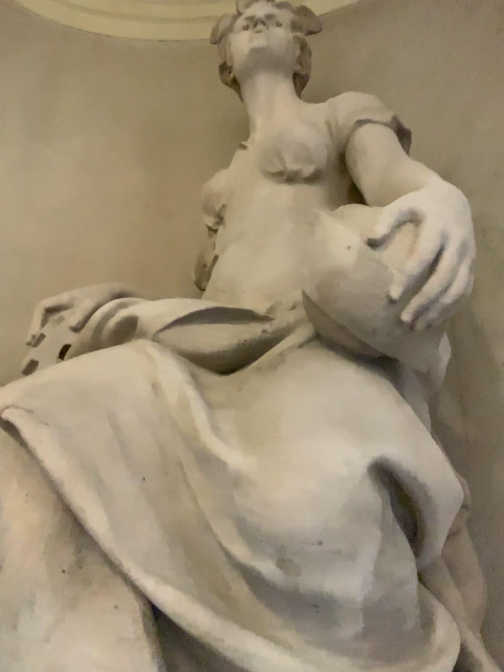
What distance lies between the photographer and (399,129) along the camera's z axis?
219 cm

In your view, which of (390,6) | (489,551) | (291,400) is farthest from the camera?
(390,6)

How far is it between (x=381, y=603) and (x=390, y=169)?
1.18 m

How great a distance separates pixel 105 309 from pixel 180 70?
2.23m

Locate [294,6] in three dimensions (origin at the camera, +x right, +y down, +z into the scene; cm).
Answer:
(19, -144, 273)

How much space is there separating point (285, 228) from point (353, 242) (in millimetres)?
731

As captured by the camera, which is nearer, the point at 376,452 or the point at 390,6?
the point at 376,452

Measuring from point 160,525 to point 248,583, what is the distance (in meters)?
0.19

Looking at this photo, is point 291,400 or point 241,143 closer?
point 291,400

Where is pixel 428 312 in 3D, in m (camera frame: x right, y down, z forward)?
(0.35, -0.05, 1.25)

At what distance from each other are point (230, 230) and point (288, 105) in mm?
649

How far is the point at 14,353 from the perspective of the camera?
2657 millimetres

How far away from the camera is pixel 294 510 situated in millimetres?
1034

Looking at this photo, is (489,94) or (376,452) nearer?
(376,452)

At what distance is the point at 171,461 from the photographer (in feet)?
4.22

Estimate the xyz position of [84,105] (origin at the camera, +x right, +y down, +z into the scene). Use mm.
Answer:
(-877, -1207, 3275)

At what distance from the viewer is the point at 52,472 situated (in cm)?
108

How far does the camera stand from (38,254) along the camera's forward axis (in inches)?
112

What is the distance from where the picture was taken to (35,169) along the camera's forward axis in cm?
302

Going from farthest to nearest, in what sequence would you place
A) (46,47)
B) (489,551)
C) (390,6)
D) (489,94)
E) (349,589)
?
(46,47) > (390,6) > (489,94) > (489,551) > (349,589)

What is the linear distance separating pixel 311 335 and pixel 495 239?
4.01 feet

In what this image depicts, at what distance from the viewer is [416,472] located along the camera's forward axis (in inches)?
47.2

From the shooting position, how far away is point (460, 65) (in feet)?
8.97
